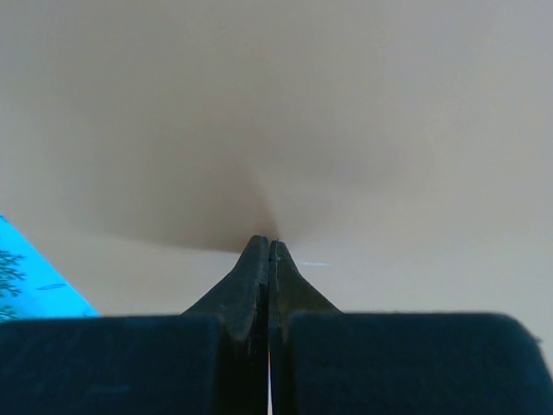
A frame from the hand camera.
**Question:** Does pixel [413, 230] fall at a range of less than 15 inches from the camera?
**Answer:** yes

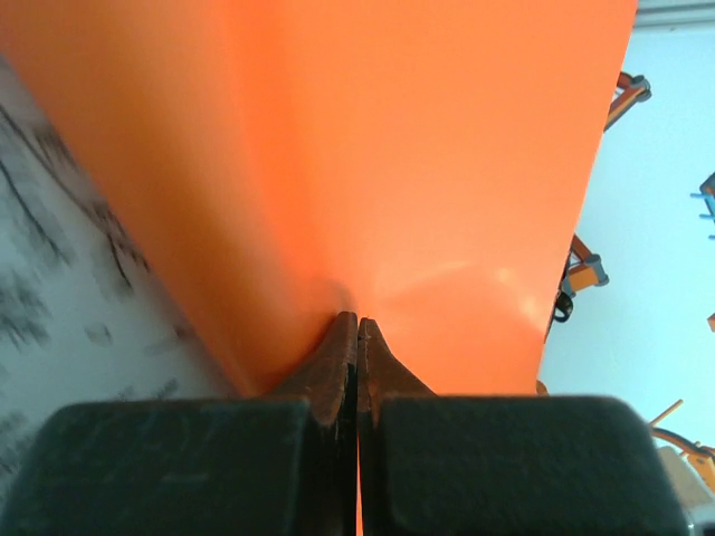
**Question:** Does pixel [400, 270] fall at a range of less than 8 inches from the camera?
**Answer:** yes

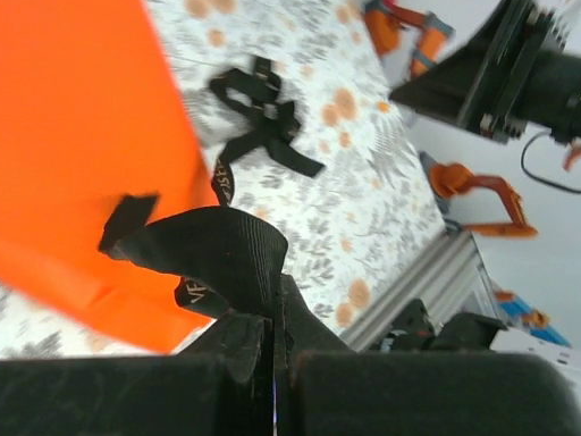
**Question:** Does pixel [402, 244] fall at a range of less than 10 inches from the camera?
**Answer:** no

